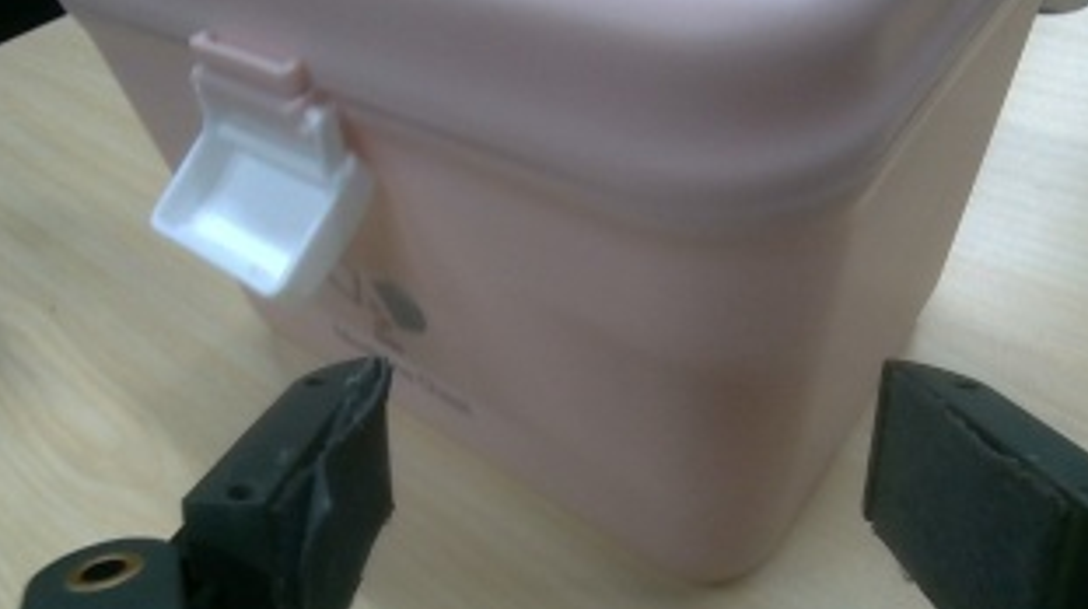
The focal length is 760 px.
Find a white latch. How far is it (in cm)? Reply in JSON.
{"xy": [264, 204], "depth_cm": 15.6}
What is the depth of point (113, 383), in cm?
27.4
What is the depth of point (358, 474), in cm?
8.5
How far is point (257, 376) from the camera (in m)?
0.27
